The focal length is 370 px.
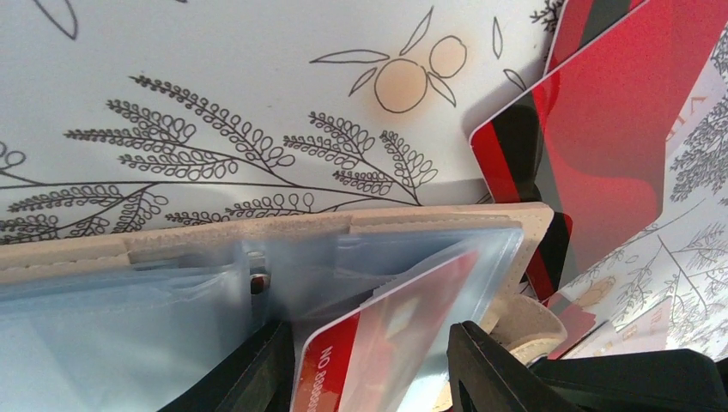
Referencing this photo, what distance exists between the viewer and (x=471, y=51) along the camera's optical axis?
0.07m

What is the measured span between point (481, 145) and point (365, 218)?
0.103ft

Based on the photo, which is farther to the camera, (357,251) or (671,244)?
(671,244)

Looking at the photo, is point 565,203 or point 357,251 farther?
point 565,203

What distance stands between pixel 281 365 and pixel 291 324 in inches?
0.41

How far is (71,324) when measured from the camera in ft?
0.21

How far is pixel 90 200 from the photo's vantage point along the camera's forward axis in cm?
6.3

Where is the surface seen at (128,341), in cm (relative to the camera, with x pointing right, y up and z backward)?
(-4.6, -2.6, -7.1)

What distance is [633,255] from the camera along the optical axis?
15.1 centimetres

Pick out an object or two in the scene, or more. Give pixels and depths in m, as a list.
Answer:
- red card (343, 360): 0.088 m

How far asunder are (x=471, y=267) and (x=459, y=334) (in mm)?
18

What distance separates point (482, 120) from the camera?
85 mm

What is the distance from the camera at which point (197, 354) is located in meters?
0.08

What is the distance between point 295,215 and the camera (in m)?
0.08

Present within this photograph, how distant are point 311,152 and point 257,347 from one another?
0.04 m

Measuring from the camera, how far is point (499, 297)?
0.11m

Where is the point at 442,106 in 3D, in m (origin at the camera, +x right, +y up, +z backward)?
(0.016, 0.021, -0.079)
